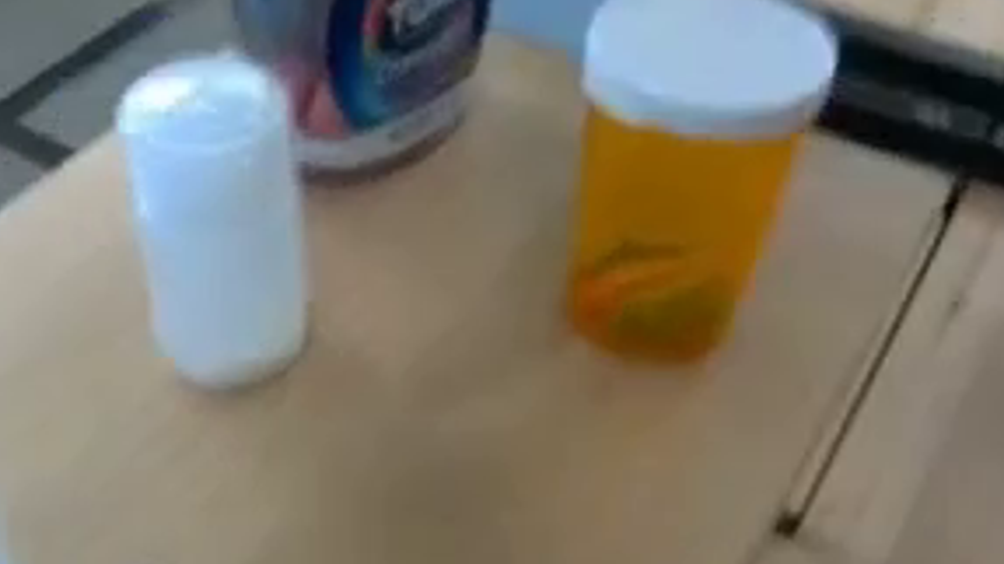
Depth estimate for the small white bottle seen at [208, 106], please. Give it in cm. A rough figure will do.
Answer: 21
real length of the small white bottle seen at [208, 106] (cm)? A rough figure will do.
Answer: 7
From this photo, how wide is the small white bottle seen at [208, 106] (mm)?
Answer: 32
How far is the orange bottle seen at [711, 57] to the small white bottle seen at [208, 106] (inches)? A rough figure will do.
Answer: 4
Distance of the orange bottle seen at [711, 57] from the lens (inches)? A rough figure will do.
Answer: 8
